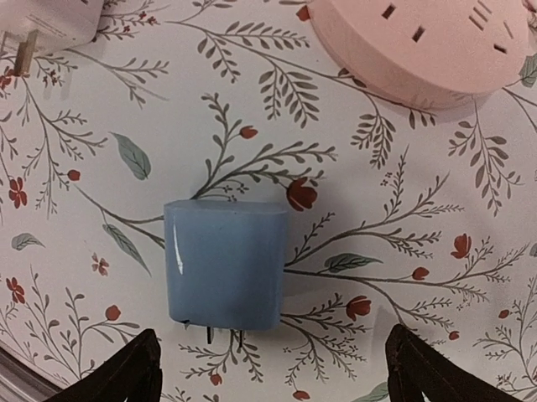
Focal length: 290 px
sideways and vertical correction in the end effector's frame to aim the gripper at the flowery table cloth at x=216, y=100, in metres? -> 0.022 metres left and 0.077 metres up
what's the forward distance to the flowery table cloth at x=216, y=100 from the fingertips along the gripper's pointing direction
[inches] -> 2.2 inches
